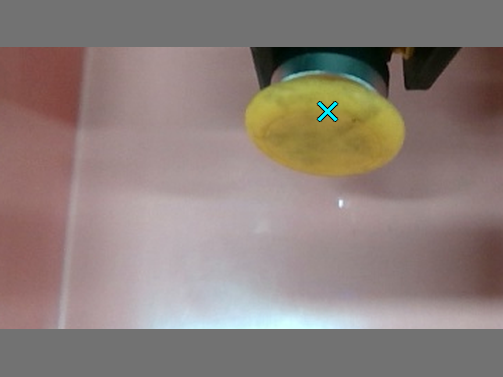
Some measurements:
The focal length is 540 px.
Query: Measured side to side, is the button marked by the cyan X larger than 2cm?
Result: yes
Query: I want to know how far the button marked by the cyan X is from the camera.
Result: 12.2cm
